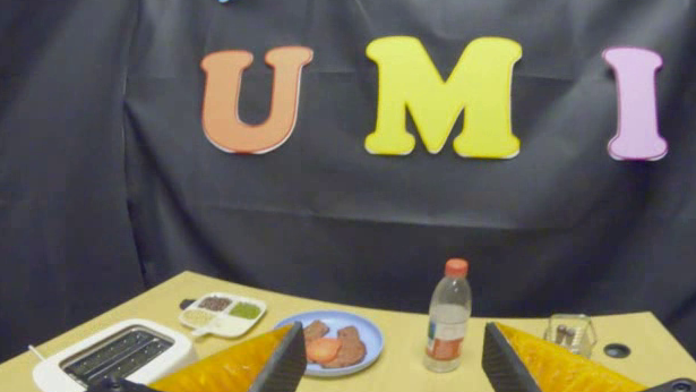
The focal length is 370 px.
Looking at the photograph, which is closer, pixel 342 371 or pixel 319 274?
pixel 342 371

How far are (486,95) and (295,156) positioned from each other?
18.99 inches

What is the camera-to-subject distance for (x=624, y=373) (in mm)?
406

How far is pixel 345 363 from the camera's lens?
54.7 cm

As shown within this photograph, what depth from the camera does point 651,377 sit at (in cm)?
36.5

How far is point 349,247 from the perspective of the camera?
2.911 feet

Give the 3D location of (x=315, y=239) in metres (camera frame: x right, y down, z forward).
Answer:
(-0.084, 0.125, 0.907)

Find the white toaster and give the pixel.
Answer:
(114, 357)

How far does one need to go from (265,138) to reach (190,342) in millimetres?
643

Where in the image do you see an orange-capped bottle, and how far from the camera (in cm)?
[447, 317], 50.3 cm

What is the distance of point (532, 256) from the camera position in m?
0.765

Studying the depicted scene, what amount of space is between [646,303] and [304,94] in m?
1.098

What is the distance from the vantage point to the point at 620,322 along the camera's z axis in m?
0.560

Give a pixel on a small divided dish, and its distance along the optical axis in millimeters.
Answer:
(223, 313), 691 millimeters

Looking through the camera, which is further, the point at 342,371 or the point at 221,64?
the point at 221,64

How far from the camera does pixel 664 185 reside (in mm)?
617

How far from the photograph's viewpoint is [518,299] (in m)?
0.792

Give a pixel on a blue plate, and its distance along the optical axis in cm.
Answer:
[369, 327], 64.9 cm

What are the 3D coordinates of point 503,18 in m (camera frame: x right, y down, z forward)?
(0.344, -0.467, 0.687)

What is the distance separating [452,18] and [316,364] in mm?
861

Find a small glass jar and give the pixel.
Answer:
[569, 332]

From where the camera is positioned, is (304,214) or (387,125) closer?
(387,125)
